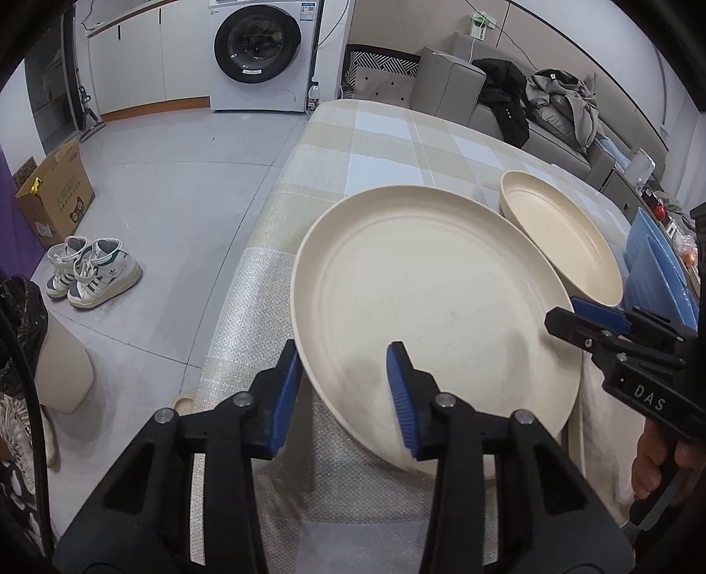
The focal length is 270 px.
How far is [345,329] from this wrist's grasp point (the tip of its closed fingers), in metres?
0.028

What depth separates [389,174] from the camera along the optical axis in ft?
0.952

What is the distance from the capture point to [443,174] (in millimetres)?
315

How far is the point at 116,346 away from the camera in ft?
2.047

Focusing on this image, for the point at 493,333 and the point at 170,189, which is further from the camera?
the point at 170,189

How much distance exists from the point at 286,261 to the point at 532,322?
0.674 ft

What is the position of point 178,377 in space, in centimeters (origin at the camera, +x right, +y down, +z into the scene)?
(-47.0, 27.8, 63.0)

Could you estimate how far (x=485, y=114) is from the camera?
53.68 inches

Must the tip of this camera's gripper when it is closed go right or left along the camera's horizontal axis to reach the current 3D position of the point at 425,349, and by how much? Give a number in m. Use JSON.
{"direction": "right", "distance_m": 0.053}

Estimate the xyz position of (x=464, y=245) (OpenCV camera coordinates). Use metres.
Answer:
(0.108, -0.030, 0.221)

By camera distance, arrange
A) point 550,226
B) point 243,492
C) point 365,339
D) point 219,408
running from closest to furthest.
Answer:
point 243,492
point 219,408
point 365,339
point 550,226

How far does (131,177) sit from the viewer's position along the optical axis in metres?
1.146

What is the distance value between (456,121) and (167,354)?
77.82 inches

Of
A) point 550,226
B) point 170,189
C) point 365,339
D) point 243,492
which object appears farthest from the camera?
point 170,189

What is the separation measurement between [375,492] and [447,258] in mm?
178

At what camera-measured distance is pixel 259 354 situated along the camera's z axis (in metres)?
0.152

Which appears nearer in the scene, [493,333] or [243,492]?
[243,492]

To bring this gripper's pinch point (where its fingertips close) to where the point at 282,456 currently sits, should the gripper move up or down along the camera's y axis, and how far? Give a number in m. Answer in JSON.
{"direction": "down", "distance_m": 0.059}

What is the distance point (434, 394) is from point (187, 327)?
83.1 cm

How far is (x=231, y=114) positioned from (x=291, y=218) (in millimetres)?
2089

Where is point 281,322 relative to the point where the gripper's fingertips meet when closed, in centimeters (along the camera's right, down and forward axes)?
(-3.8, -0.8, 3.6)

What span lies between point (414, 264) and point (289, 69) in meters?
1.978

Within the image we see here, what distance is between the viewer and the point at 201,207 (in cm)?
104.7

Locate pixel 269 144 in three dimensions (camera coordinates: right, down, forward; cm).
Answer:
(-43.7, -81.3, 143.3)

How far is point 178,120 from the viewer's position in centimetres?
162.6

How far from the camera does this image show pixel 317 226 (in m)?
0.171

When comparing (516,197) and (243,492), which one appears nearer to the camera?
(243,492)
